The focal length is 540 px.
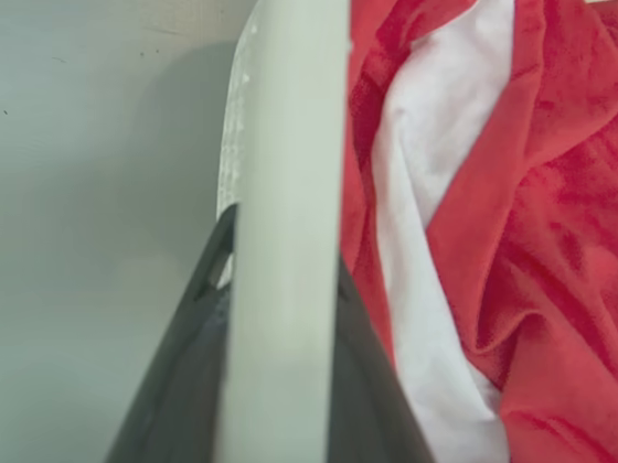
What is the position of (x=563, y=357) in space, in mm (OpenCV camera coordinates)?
(63, 31, 140)

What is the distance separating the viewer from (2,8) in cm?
19.1

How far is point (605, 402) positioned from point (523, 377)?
0.061ft

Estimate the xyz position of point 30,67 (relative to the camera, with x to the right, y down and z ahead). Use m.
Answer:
(-0.107, -0.063, 0.198)

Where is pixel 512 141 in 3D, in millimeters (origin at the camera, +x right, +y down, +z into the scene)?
(55, -24, 149)

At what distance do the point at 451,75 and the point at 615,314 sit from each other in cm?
8.2

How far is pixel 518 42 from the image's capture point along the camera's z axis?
6.22 inches

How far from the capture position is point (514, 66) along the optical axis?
15.8 centimetres

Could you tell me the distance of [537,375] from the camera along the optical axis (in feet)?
0.46

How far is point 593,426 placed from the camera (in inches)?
5.40

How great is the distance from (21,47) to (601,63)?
20.4 centimetres

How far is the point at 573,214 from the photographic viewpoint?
0.17 m

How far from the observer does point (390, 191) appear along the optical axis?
0.14m

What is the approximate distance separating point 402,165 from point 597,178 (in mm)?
71

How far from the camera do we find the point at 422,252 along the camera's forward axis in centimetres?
13.6

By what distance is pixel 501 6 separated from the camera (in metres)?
0.15

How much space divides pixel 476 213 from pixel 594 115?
58 millimetres

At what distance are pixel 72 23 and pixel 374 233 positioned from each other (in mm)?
150
